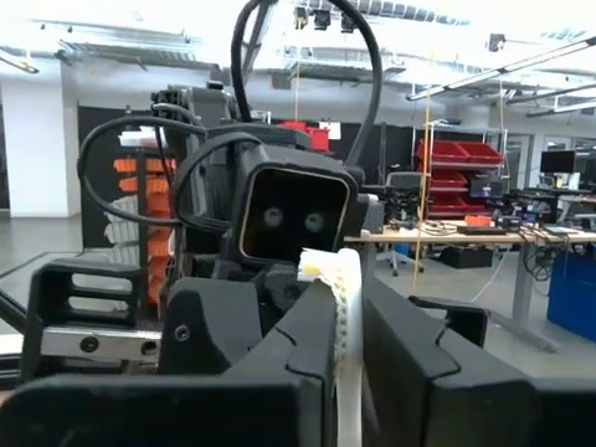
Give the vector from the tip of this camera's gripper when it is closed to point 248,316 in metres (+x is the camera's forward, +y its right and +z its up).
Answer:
(0.030, -0.030, -0.013)

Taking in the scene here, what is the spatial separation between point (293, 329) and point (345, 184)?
4.18 inches

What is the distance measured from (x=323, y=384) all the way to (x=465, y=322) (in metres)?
0.138

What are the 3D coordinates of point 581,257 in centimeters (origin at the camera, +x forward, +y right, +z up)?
(269.9, 197.4, -23.7)

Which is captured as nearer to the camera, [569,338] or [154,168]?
[154,168]

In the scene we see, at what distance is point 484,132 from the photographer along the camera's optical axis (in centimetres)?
518.6

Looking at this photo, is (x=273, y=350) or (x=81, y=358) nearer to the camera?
(x=273, y=350)

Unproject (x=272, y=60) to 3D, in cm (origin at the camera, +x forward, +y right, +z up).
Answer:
(511.7, -32.6, 210.1)

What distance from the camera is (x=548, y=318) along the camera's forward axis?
9.841 feet

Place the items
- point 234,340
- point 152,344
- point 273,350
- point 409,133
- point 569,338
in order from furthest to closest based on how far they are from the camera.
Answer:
point 409,133 > point 569,338 > point 152,344 > point 234,340 > point 273,350

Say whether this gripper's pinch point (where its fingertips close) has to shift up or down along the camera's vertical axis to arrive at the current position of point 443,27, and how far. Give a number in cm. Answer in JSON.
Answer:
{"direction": "up", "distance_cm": 214.6}

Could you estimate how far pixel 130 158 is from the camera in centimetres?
255.8

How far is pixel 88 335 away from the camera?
13.7 centimetres

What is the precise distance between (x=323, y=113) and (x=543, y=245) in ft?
11.351

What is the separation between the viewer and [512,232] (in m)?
2.471

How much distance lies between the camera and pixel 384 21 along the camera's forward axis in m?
4.102

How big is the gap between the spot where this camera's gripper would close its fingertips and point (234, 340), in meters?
0.044

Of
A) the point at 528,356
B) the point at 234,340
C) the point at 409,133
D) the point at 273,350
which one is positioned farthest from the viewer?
the point at 409,133

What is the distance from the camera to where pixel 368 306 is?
0.292 ft

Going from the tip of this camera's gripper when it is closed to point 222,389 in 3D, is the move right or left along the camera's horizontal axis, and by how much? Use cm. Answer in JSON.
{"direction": "left", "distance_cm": 1.9}

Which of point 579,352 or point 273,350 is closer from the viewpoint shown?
point 273,350

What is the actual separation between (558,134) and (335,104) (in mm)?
3114

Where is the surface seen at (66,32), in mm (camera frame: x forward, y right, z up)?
(4683, -2723, 2242)

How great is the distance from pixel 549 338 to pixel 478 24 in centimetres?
328.0

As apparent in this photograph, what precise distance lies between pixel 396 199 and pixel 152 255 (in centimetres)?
160.9

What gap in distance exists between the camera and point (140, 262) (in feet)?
8.266

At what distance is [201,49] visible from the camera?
16.675 feet
